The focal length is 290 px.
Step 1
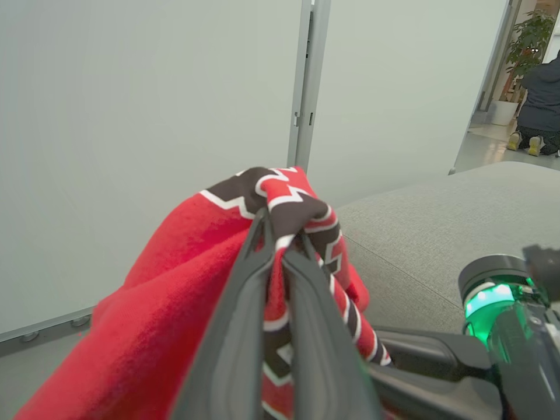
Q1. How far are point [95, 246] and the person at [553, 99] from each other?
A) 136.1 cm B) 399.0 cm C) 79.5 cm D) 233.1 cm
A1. B)

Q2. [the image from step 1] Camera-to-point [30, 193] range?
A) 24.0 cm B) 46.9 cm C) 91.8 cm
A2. B)

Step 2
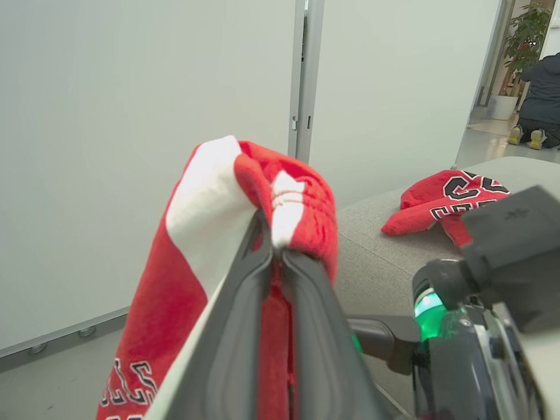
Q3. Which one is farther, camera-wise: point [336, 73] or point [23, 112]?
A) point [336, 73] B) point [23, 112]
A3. A)

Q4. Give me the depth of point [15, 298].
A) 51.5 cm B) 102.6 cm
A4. A)

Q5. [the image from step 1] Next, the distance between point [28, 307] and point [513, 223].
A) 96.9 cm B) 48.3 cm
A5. A)

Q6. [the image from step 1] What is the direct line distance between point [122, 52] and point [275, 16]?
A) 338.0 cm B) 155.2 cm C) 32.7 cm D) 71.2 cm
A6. C)

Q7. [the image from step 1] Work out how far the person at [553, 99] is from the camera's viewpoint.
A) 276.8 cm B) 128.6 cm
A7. A)

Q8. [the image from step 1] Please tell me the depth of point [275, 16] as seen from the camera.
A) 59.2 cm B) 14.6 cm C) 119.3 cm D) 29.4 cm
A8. A)

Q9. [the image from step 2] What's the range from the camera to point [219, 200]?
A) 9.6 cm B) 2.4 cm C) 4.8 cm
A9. A)

